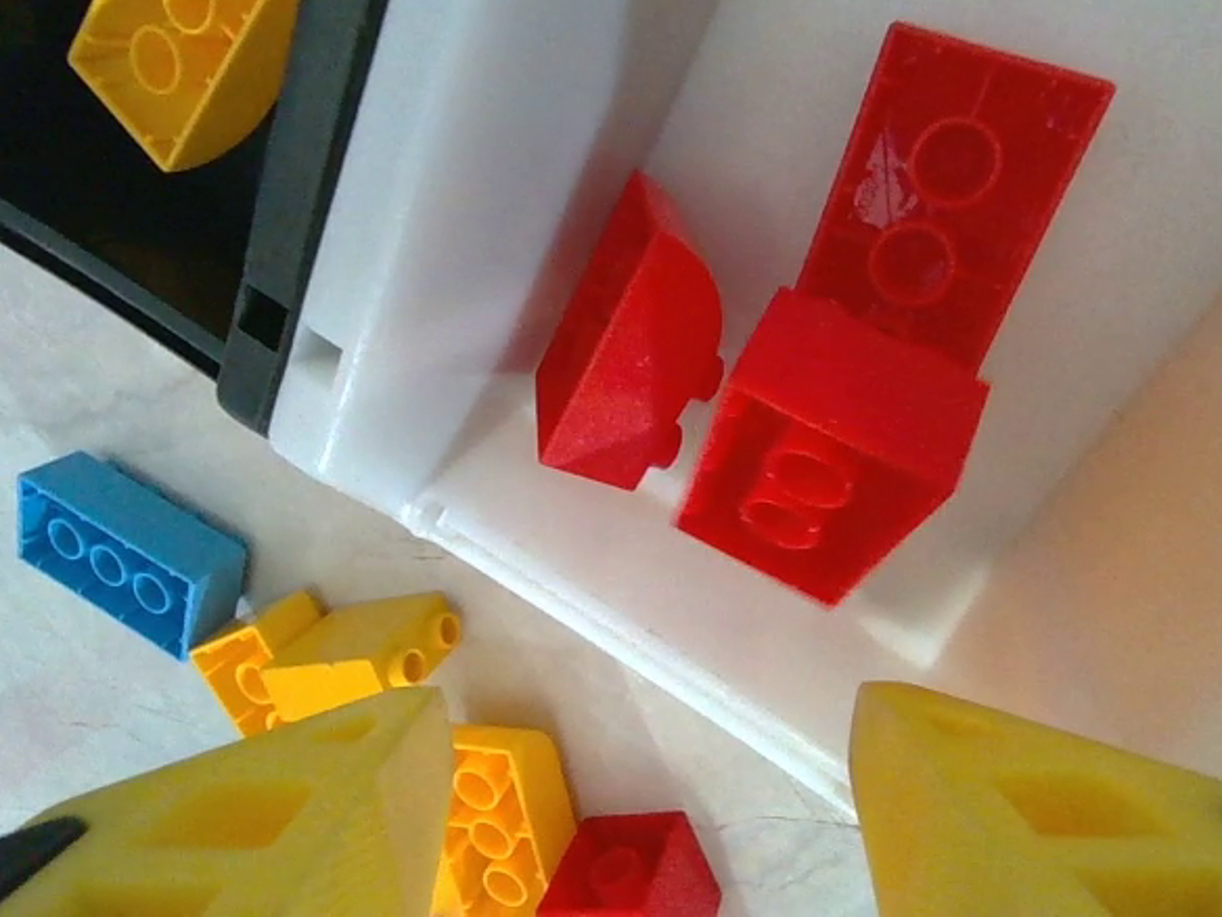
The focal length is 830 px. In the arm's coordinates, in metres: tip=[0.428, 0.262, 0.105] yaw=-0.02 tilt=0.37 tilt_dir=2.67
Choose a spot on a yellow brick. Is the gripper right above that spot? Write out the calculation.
Yellow brick: pixel (187, 7)
Going straight down, the gripper lands at: (737, 557)
Error right in the picture ≈ -0.117 m
Error up in the picture ≈ 0.093 m
Picture right, in the arm's axes = (cos(yaw), sin(yaw)) = (cos(-0.02), sin(-0.02)) = (1.000, -0.020)
Picture up, in the arm's axes = (-sin(yaw), cos(yaw)) = (0.020, 1.000)
Move = error right * picture right + error up * picture up = -0.117 * (1.000, -0.020) + 0.093 * (0.020, 1.000) = (-0.115, 0.095) m
New position = tip + move = (0.428, 0.262) + (-0.115, 0.095) = (0.313, 0.357) m
Length of the move = sqrt((-0.115)^2 + 0.095^2) = 0.149 m
Lined up (within 0.02 m)? 0.149 >= 0.02, so no
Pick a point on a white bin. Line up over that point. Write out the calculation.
White bin: pixel (459, 164)
Going straight down, the gripper lands at: (737, 557)
Error right in the picture ≈ -0.029 m
Error up in the picture ≈ 0.061 m
Picture right, in the arm's axes = (cos(yaw), sin(yaw)) = (cos(-0.02), sin(-0.02)) = (1.000, -0.020)
Picture up, in the arm's axes = (-sin(yaw), cos(yaw)) = (0.020, 1.000)
Move = error right * picture right + error up * picture up = -0.029 * (1.000, -0.020) + 0.061 * (0.020, 1.000) = (-0.028, 0.062) m
New position = tip + move = (0.428, 0.262) + (-0.028, 0.062) = (0.400, 0.324) m
Length of the move = sqrt((-0.028)^2 + 0.062^2) = 0.068 m
Lined up to begin with (within 0.02 m)? 0.068 >= 0.02, so no
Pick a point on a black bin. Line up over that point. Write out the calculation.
Black bin: pixel (321, 187)
Going straight down, the gripper lands at: (737, 557)
Error right in the picture ≈ -0.044 m
Error up in the picture ≈ 0.059 m
Picture right, in the arm's axes = (cos(yaw), sin(yaw)) = (cos(-0.02), sin(-0.02)) = (1.000, -0.020)
Picture up, in the arm's axes = (-sin(yaw), cos(yaw)) = (0.020, 1.000)
Move = error right * picture right + error up * picture up = -0.044 * (1.000, -0.020) + 0.059 * (0.020, 1.000) = (-0.043, 0.060) m
New position = tip + move = (0.428, 0.262) + (-0.043, 0.060) = (0.385, 0.322) m
Length of the move = sqrt((-0.043)^2 + 0.060^2) = 0.074 m
Lined up to begin with (within 0.02 m)? 0.074 >= 0.02, so no
